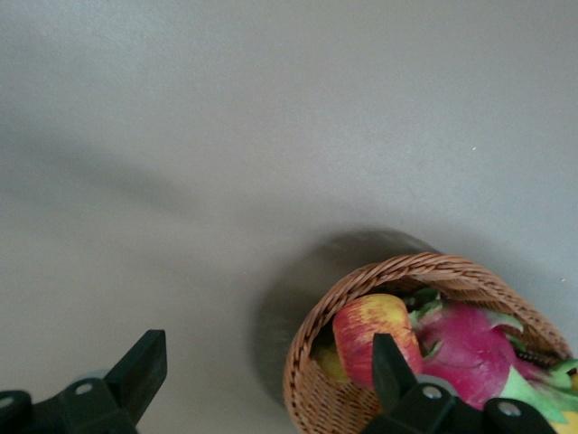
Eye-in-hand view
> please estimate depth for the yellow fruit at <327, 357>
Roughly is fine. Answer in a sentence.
The depth is 33 cm.
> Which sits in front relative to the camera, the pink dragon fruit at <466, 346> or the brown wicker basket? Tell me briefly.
The pink dragon fruit, it seems.
